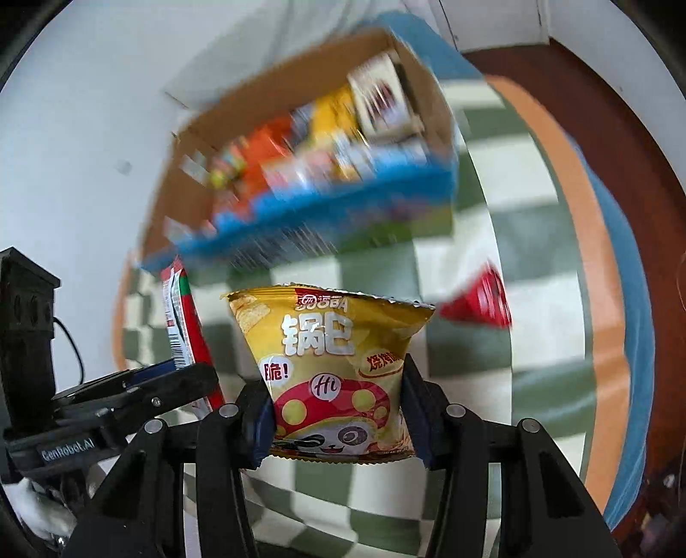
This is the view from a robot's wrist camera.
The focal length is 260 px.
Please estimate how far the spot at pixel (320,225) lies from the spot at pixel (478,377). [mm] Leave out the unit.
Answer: 220
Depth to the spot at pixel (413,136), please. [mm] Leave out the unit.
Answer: 259
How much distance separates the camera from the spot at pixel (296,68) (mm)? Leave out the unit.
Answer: 277
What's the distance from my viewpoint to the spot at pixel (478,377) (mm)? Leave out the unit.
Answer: 238
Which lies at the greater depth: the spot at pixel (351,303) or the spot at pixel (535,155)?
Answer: spot at pixel (535,155)
